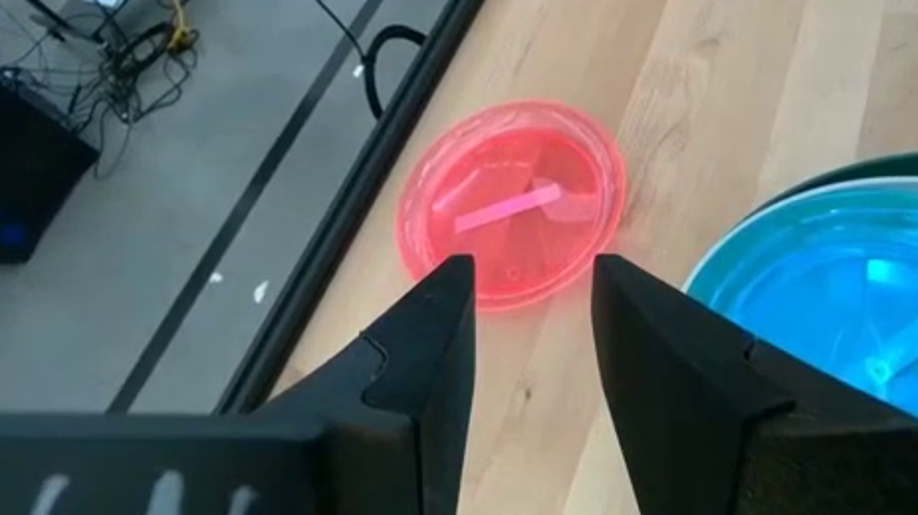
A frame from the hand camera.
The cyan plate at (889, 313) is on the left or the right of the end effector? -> Right.
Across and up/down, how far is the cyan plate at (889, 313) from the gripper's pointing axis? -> Right by 6.9 inches / down by 3.8 inches.
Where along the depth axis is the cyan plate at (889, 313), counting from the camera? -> Approximately 11.2 inches.
